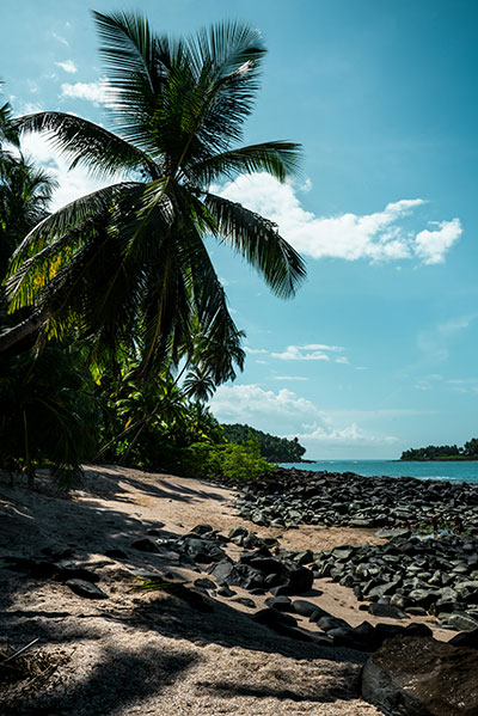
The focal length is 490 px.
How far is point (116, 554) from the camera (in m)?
7.055
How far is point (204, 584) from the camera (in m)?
6.793
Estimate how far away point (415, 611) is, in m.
7.016
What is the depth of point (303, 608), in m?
6.365
